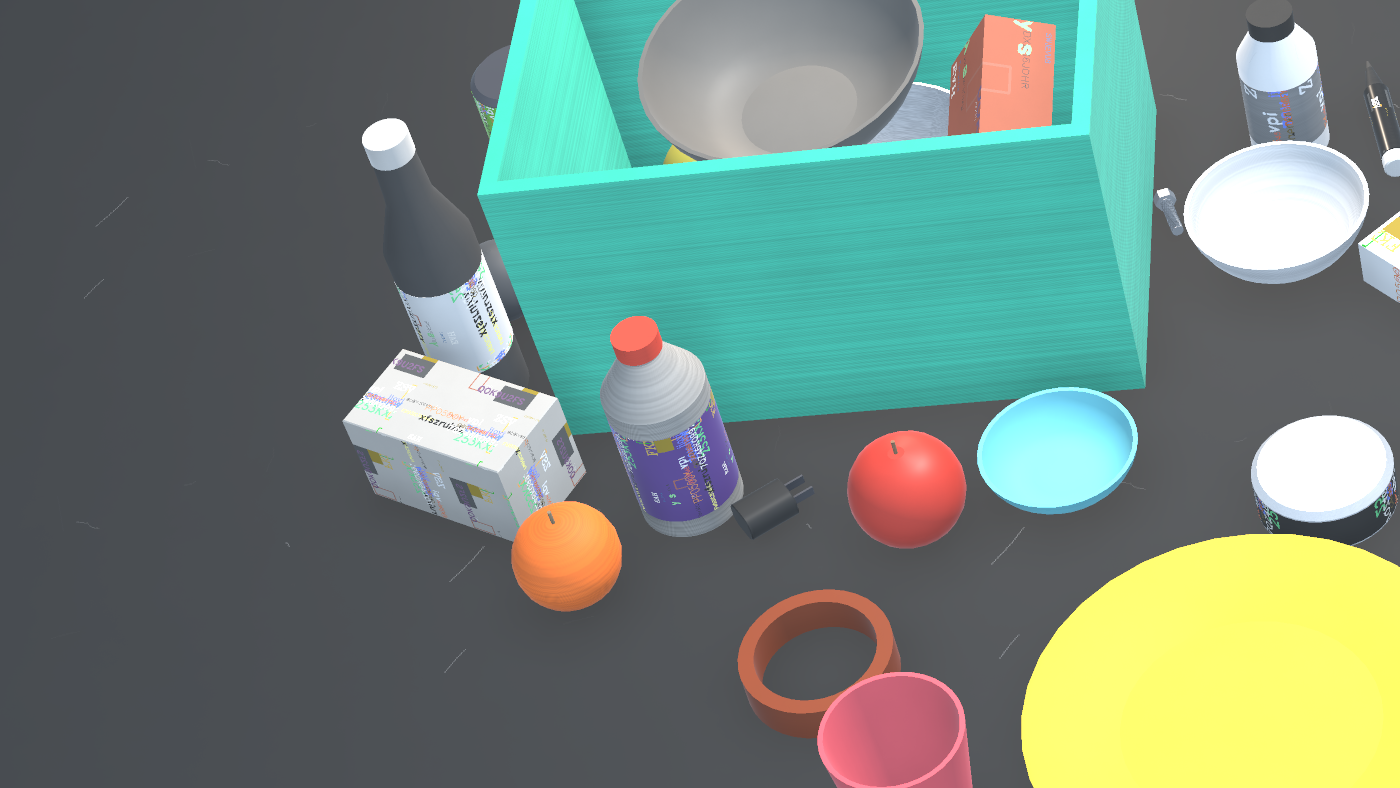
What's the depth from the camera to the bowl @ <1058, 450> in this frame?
Approx. 2.26 m
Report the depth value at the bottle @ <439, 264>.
Approx. 2.32 m
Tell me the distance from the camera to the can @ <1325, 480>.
Approx. 2.15 m
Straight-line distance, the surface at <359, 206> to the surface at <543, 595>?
Approx. 0.46 m
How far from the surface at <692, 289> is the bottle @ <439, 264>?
Approx. 0.17 m
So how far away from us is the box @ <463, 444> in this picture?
Approx. 2.29 m
